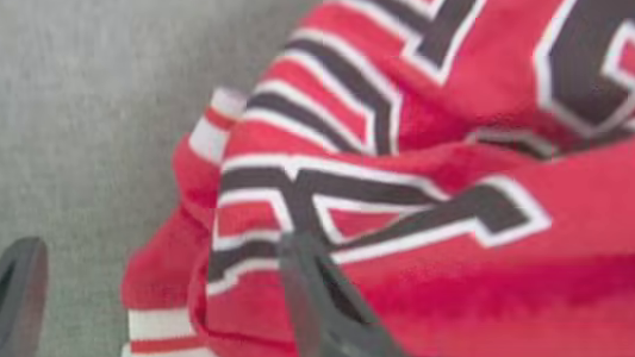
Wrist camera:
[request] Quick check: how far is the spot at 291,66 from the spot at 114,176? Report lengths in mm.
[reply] 68
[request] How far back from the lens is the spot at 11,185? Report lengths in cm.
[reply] 16.6
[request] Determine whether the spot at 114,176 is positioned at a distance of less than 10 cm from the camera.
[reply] nope
